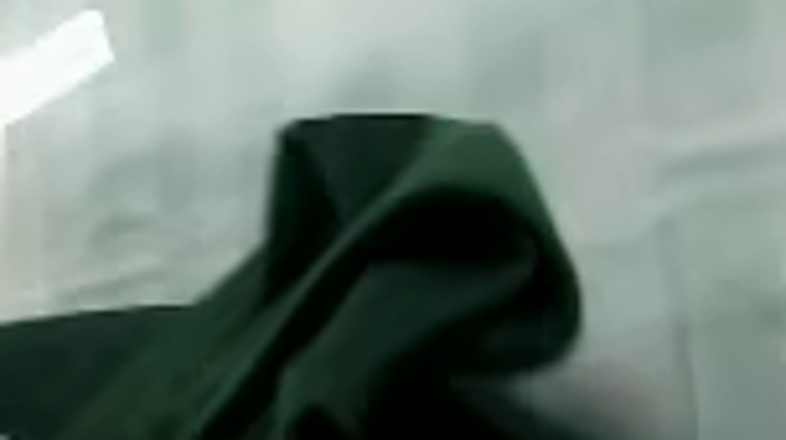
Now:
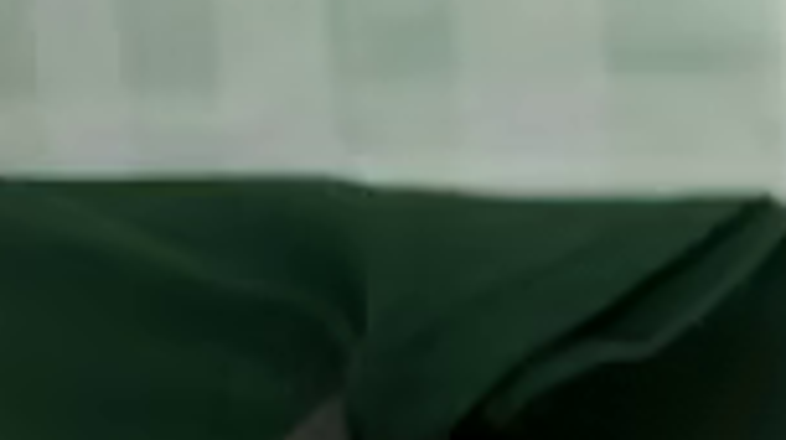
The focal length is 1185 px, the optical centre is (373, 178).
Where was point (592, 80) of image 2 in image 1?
out of view
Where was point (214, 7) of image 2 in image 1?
[548, 15]
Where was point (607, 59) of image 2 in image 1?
out of view
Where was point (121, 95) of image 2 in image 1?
[468, 110]
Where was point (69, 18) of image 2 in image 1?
[428, 52]
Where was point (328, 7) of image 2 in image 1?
out of view
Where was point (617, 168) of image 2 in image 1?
out of view
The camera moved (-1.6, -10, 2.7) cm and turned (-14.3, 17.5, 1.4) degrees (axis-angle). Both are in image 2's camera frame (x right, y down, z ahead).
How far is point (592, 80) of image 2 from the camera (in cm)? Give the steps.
Same point in image 1: out of view, so can't triangulate
Depth ≈ 27.4 cm
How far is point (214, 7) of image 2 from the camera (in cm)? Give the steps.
Same point in image 1: (548, 15)
Lens distortion: small
Corrected for the turn = (548, 15) rotated by (14.3, -17.5, -1.4) degrees = (173, -307)
Shift in y = -307 − 7 = -314 px
Pixels from centre = -307 − 178 = -485 px
Depth = (focal length × move down − pixels from centre × move ahead) / shift = (1185 × (-10) − (-485) × 2.7) / (-314) = (-11850 − (-1309.5)) / (-314) = -10540.5 / (-314) = 33.6 cm
